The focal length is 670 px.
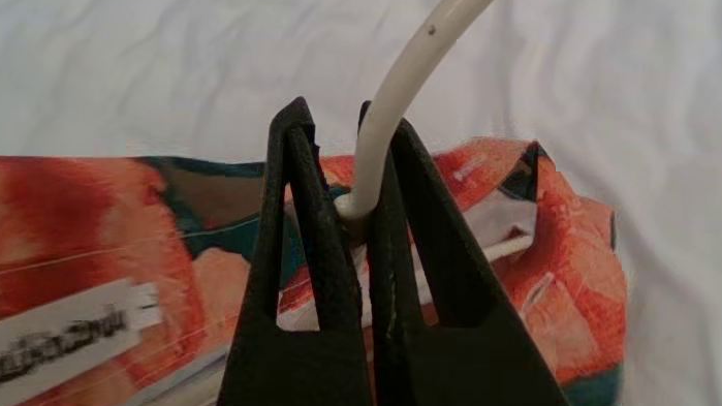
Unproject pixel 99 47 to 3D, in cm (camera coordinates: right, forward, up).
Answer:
(-20.7, 50.0, 12.3)

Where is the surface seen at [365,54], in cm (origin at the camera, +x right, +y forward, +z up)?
(0.2, 46.4, 10.5)

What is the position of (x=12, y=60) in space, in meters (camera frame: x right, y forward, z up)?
(-0.285, 0.511, 0.116)

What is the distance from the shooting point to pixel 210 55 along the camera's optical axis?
483mm

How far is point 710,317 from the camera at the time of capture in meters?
0.396

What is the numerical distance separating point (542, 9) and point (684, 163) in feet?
0.429

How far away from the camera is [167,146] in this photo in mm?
474

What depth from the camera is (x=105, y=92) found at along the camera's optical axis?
0.492 meters

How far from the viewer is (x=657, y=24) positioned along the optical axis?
1.416 feet

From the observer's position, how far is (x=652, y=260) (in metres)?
0.409

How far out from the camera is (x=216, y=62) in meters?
0.481

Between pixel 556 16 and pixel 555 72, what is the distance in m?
0.039

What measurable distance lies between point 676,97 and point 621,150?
0.150 feet

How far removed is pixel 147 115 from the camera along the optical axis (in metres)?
0.482

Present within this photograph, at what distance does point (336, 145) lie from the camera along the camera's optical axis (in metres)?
0.449
